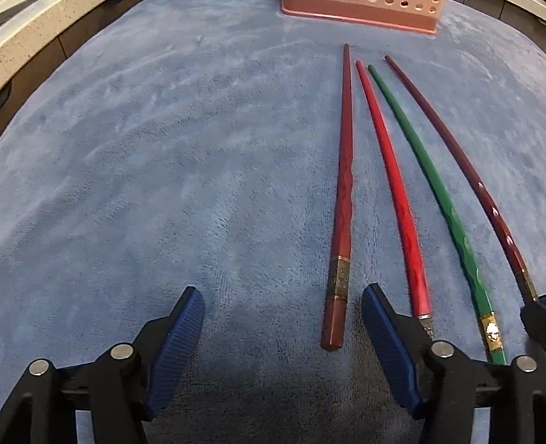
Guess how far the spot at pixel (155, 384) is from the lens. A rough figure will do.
Approximately 7 cm.
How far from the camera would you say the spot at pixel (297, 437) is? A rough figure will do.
10 cm from the camera.
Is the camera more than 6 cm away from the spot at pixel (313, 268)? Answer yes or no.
Yes
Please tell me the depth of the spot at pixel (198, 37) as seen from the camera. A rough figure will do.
It's about 24 cm away.
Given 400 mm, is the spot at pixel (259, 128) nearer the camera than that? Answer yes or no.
Yes
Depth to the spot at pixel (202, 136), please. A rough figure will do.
Around 17 cm.
